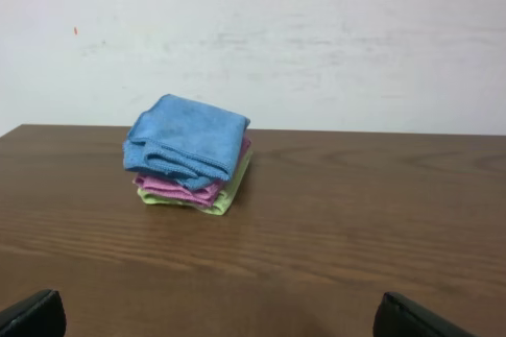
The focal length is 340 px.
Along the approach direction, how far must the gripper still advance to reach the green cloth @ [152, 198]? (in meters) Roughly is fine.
Still 0.31 meters.
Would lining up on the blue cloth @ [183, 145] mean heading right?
No
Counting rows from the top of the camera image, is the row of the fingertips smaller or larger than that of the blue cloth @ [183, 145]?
The row number is larger for the fingertips.
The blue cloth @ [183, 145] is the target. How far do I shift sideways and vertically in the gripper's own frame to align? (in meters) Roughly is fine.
Move the gripper 0.04 meters left and 0.05 meters down.
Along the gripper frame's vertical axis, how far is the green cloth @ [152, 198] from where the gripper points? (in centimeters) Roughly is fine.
It's 13 centimeters down in the gripper's frame.
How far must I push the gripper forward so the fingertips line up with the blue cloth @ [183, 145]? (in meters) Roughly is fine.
That'd be 0.29 meters.
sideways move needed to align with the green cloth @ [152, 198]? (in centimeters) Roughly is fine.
Should be 8 centimeters left.
